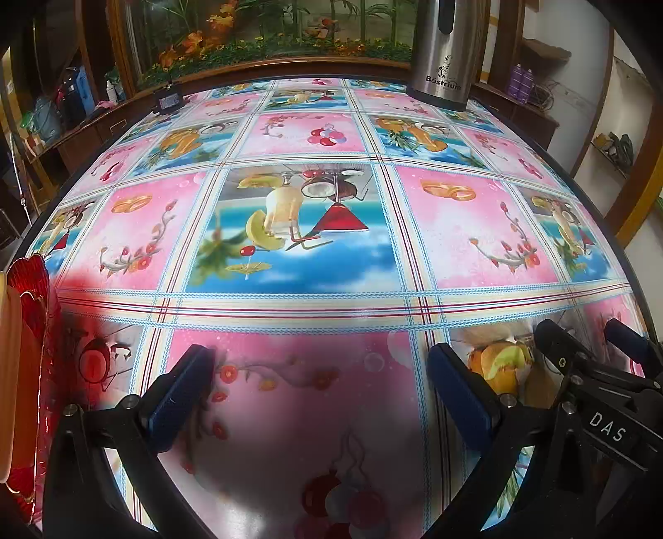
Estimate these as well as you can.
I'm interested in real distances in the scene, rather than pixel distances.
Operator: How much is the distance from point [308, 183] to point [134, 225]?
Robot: 150 millimeters
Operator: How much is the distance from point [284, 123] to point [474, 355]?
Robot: 302 millimeters
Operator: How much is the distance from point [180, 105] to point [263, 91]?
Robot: 176 millimeters
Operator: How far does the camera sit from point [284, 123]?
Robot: 271 millimeters
